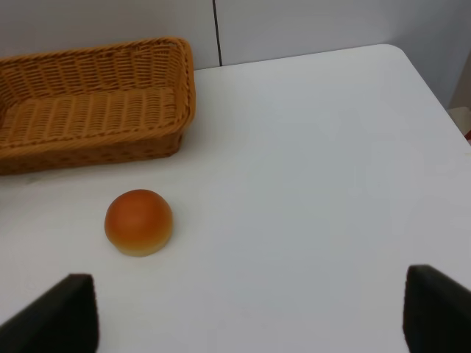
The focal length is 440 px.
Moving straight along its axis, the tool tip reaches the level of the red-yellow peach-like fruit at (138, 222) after 28 cm.
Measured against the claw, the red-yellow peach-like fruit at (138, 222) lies left.
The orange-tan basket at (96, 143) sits 39 cm from the gripper's fingertips.
